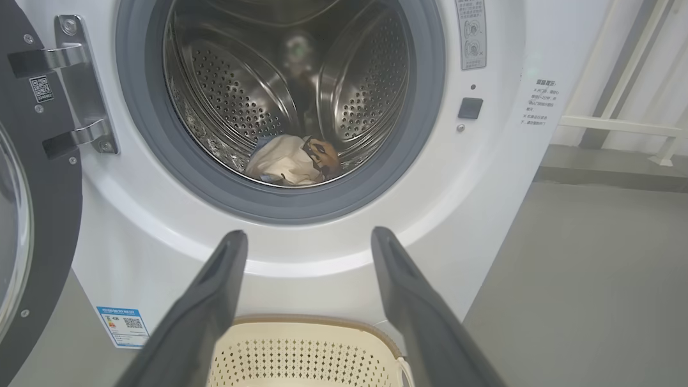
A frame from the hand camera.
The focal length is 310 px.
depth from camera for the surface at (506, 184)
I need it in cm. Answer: 35.9 cm
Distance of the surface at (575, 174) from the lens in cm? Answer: 122.0 cm
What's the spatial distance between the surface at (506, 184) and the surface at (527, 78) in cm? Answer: 11.8 cm
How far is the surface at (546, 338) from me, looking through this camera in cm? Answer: 62.2 cm
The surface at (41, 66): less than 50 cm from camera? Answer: yep
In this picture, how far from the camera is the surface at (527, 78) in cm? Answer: 29.4 cm
